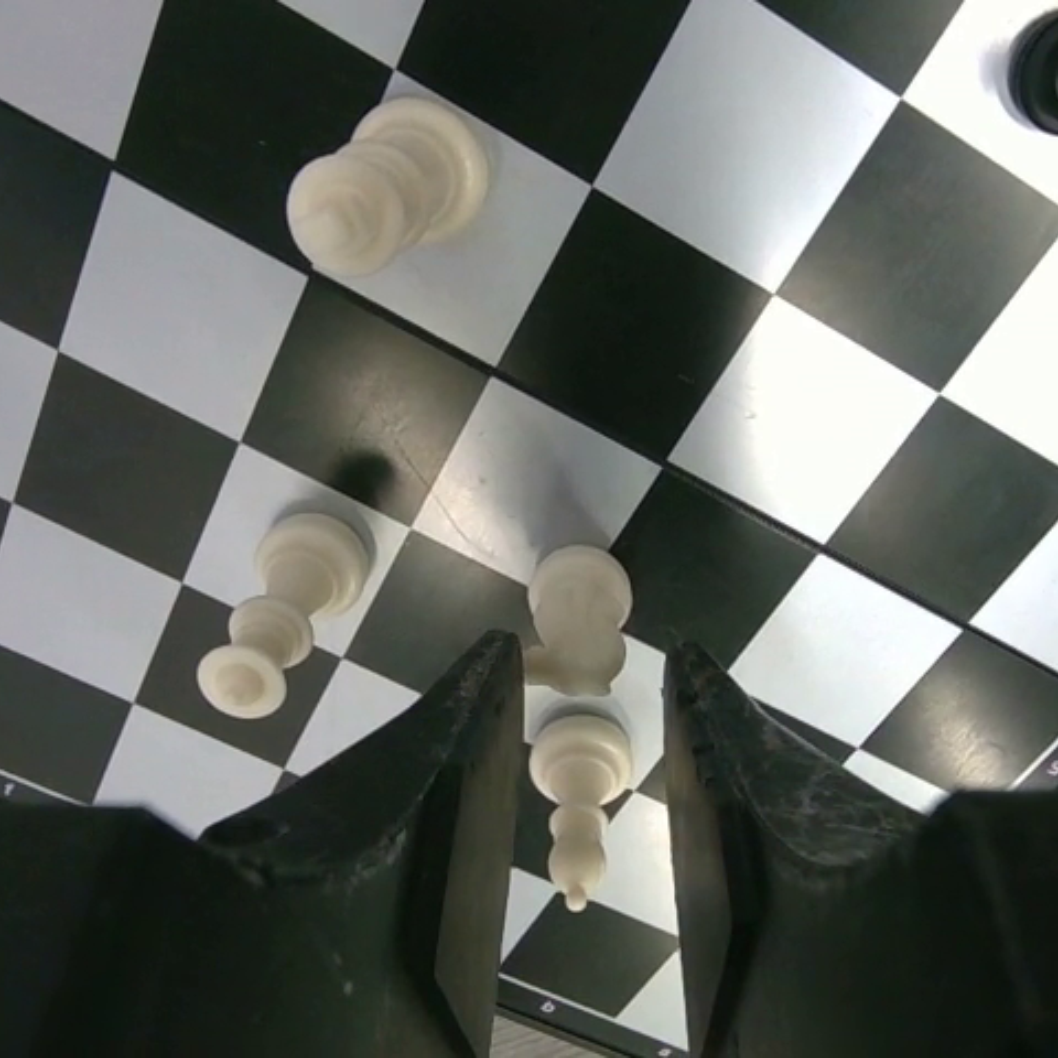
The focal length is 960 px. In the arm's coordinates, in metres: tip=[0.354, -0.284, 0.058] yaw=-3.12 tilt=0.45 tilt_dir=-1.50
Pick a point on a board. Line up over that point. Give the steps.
Board: at (834, 347)
Where the gripper would land: (588, 635)
Error right in the image ~ 0.038 m
Error up in the image ~ 0.043 m
Image right, in the arm's axes = (cos(yaw), sin(yaw)) = (cos(-3.12), sin(-3.12)) = (-1.000, -0.022)
Image up, in the arm's axes = (-sin(yaw), cos(yaw)) = (0.022, -1.000)
Move = error right * image right + error up * image up = 0.038 * (-1.000, -0.022) + 0.043 * (0.022, -1.000) = (-0.037, -0.044) m
Goal = tip + move = (0.354, -0.284) + (-0.037, -0.044) = (0.317, -0.328) m
Distance to move = sqrt((-0.037)**2 + (-0.044)**2) = 0.057 m
Already lined up (within 0.02 m)? 0.057 >= 0.02, so no
